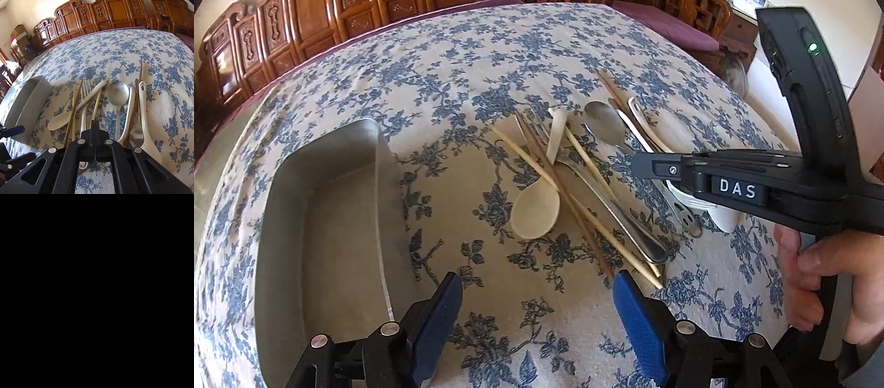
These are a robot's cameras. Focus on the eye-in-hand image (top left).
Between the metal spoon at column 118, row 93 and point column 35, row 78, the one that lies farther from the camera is point column 35, row 78.
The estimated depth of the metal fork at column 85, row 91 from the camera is 0.214m.
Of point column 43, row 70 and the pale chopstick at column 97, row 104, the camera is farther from point column 43, row 70.
